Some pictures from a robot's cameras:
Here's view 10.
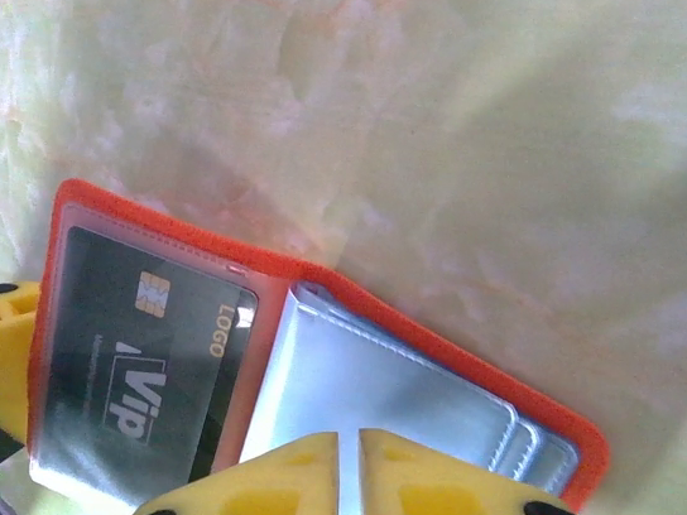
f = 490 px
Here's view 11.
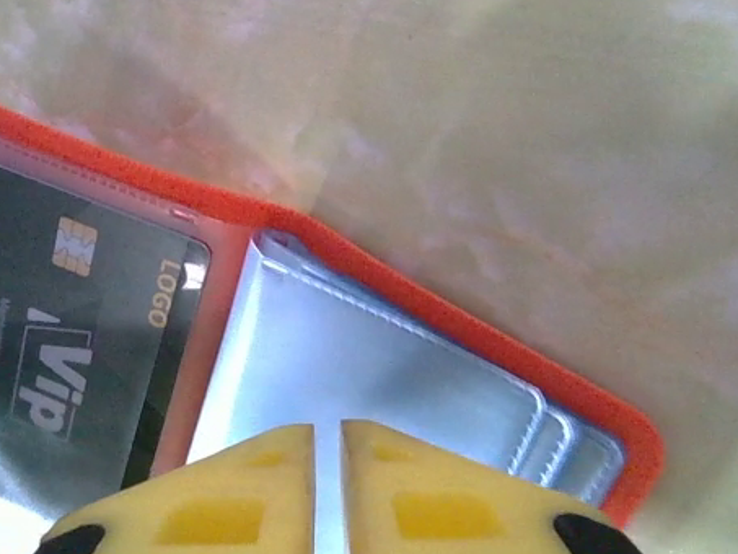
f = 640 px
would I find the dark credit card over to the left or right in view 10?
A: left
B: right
A
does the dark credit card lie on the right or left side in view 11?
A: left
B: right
A
